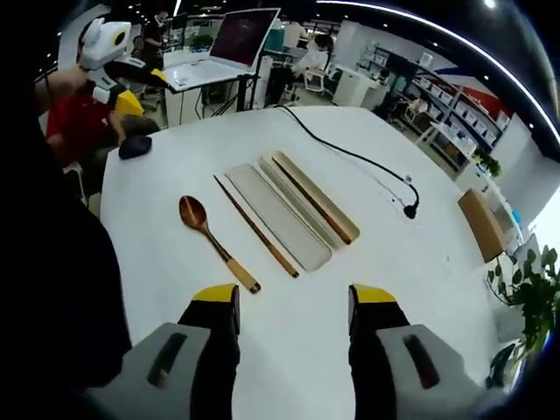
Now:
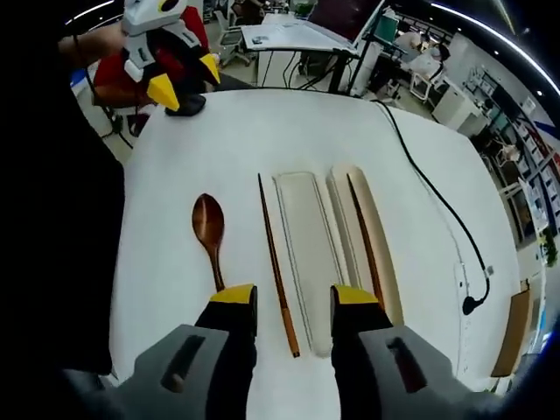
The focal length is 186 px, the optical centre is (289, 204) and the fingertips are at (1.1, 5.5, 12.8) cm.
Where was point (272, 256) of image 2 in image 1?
[247, 220]
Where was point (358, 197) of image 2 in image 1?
[286, 169]
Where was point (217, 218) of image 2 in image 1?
[199, 208]
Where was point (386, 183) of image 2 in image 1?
[302, 157]
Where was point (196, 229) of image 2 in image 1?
[185, 221]
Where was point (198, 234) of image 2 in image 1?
[188, 223]
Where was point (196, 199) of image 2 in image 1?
[179, 201]
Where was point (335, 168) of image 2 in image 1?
[264, 156]
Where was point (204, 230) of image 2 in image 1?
[193, 218]
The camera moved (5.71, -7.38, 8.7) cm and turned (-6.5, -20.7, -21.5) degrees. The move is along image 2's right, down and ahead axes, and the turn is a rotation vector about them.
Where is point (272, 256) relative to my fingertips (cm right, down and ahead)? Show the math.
Same point in image 1: (247, 220)
Lens distortion: small
Without the rotation = (247, 220) rotated by (6.5, 20.7, 21.5) degrees = (315, 195)
Disparity in y = 195 - 256 = -61 px
Pixels from centre = 195 - 204 = -9 px
Depth = (focal length * move down - pixels from centre * move ahead) / disparity = (186 * (-7.38) - (-9) * 8.7) / (-61) = (-1372.68 - (-78.3)) / (-61) = -1294.38 / (-61) = 21.2 cm
Right of the camera ≈ -2.0 cm
Down from the camera ≈ 6.1 cm
Offset = (right, down, depth) - fingertips = (-2.0, 6.1, 21.2) - (1.1, 5.5, 12.8) = (-3.1, 0.6, 8.4) cm
Would closing now pinch that exact spot? no
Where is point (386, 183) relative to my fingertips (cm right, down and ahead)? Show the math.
Same point in image 1: (302, 157)
Lens distortion: small
Without the rotation = (302, 157) rotated by (6.5, 20.7, 21.5) degrees = (399, 150)
Disparity in y = 150 - 183 = -33 px
Pixels from centre = 150 - 204 = -54 px
Depth = (focal length * move down - pixels from centre * move ahead) / disparity = (186 * (-7.38) - (-54) * 8.7) / (-33) = (-1372.68 - (-469.8)) / (-33) = -902.88 / (-33) = 27.4 cm
Right of the camera ≈ 15.9 cm
Down from the camera ≈ -3.4 cm
Offset = (right, down, depth) - fingertips = (15.9, -3.4, 27.4) - (1.1, 5.5, 12.8) = (14.8, -8.9, 14.6) cm
Would closing now pinch that exact spot? no
